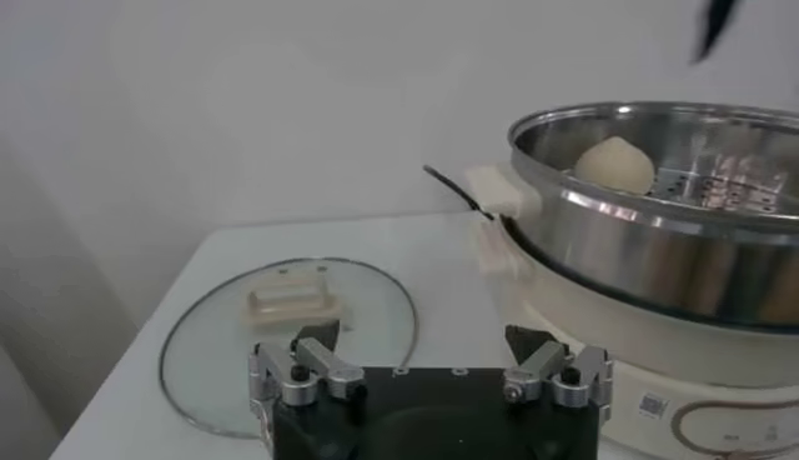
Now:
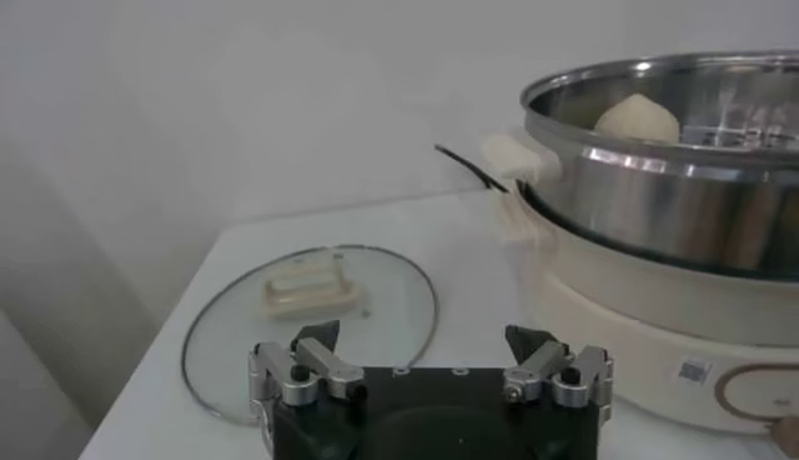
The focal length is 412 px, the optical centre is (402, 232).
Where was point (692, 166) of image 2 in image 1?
[660, 218]
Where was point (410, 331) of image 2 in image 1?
[388, 349]
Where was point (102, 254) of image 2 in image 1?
[82, 250]
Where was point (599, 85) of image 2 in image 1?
[583, 123]
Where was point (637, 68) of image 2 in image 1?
[618, 110]
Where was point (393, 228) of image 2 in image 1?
[378, 243]
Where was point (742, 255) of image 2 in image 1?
[702, 302]
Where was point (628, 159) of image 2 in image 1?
[603, 205]
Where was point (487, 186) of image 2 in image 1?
[471, 208]
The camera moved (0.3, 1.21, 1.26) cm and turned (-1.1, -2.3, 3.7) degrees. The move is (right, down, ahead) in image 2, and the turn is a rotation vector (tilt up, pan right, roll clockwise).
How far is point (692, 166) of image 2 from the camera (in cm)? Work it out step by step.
In image 1: (660, 218)
Lens distortion: small
Without the rotation = (660, 218) rotated by (1.1, 2.3, -3.7) degrees = (682, 192)
Shift in y = 192 - 166 = 26 px
Pixels from centre = 192 - 232 = -40 px
Depth = (focal length × move down - pixels from centre × move ahead) / shift = (412 × 1.21 - (-40) × 1.26) / 26 = (498.52 - (-50.4)) / 26 = 548.92 / 26 = 21.1 cm
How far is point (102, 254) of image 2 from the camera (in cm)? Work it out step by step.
In image 1: (82, 250)
Lens distortion: small
Without the rotation = (82, 250) rotated by (1.1, 2.3, -3.7) degrees = (110, 261)
Shift in x = 110 - 102 = 8 px, too small to triangulate
Estimated depth ≈ 68.0 cm
